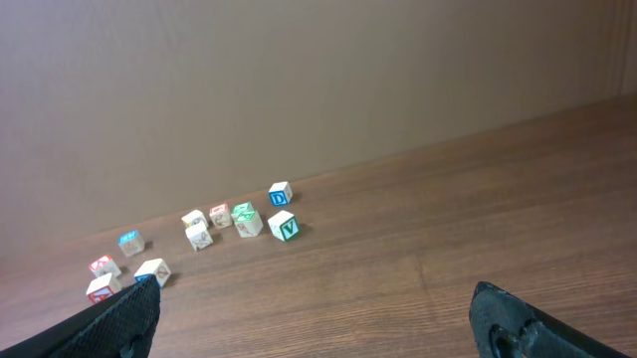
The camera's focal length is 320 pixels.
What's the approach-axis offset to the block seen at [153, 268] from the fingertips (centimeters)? 27.5
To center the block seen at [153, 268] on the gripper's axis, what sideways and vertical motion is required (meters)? 0.223 left, then 0.223 down
